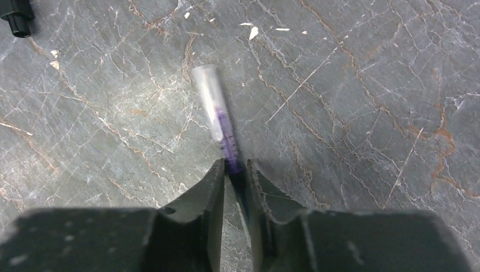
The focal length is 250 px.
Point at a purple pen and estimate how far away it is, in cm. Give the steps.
Position in the image: (205, 76)
Edge pixels: (203, 66), (231, 173)
Apparent size = √((231 - 203)² + (173 - 66)²) = 111 px
True size ≈ 6.8 cm
Distance from the camera = focal length · true size / apparent size = 250 · 6.8 / 111 = 15.3 cm
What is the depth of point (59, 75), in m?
0.157
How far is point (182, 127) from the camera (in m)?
0.154
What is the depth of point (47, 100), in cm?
15.8
